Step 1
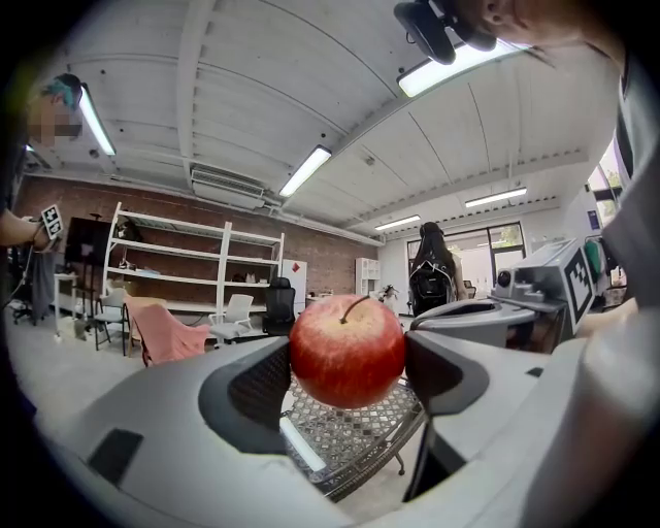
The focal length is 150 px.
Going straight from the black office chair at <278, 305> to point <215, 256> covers 116cm.
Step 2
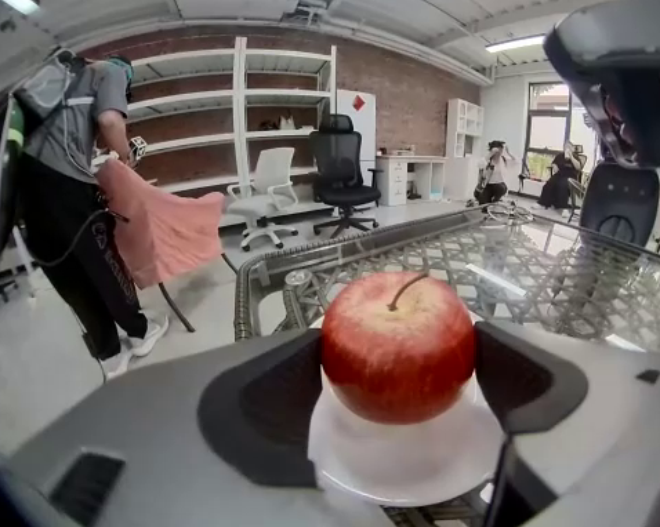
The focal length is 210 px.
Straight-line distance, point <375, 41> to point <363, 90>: 69cm.
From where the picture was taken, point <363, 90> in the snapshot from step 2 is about 218cm away.
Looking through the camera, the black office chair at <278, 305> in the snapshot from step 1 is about 207cm away.
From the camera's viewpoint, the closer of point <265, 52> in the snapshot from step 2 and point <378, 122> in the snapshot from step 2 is point <265, 52> in the snapshot from step 2.
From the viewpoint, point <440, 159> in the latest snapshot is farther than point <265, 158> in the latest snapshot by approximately 88cm.
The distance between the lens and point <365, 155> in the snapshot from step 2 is 209cm.
